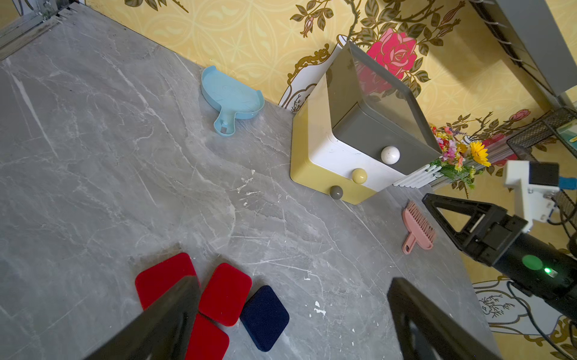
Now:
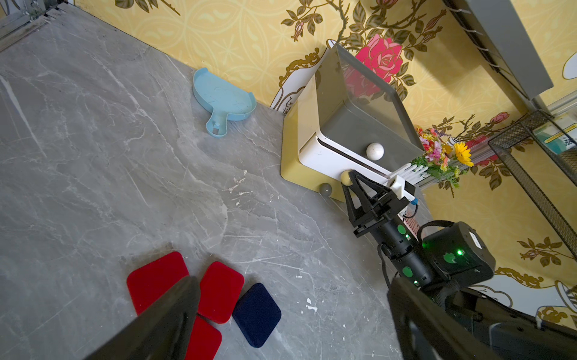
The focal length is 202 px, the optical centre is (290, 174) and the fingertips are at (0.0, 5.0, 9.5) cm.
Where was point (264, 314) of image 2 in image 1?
[272, 317]
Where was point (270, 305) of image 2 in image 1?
[277, 308]
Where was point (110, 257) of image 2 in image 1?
[119, 257]
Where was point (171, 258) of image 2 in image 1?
[179, 259]
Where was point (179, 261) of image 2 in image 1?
[186, 262]
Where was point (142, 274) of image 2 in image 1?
[150, 275]
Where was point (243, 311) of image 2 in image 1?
[251, 313]
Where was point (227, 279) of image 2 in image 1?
[234, 280]
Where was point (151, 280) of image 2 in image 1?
[158, 281]
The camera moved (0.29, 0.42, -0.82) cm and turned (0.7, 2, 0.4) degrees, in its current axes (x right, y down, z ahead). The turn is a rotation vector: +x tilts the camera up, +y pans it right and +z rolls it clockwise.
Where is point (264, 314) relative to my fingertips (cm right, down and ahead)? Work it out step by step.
Match in image 1: (272, 317)
Lens distortion: small
With the camera's turn undone = (272, 317) rotated by (-0.7, -2, -0.4) degrees = (266, 321)
Shift in y = 321 − 314 = 7 px, too small to triangulate
Depth by eye ≈ 28.1 cm
Right of the camera ≈ -3.6 cm
Down from the camera ≈ 18.4 cm
Offset = (right, down, depth) − fingertips = (-3.6, 18.4, 28.1) − (0.0, 5.0, 9.5) = (-3.6, 13.4, 18.6) cm
Would the fingertips close on that exact spot? no
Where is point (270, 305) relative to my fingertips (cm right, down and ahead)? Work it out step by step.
Match in image 1: (277, 308)
Lens distortion: small
With the camera's turn undone = (277, 308) rotated by (-0.7, -2, -0.4) degrees = (271, 312)
Shift in y = 312 − 305 = 7 px, too small to triangulate
Depth by eye ≈ 29.0 cm
Right of the camera ≈ -2.9 cm
Down from the camera ≈ 17.7 cm
Offset = (right, down, depth) − fingertips = (-2.9, 17.7, 29.0) − (0.0, 5.0, 9.5) = (-2.9, 12.7, 19.5) cm
Would the fingertips close on that exact spot? no
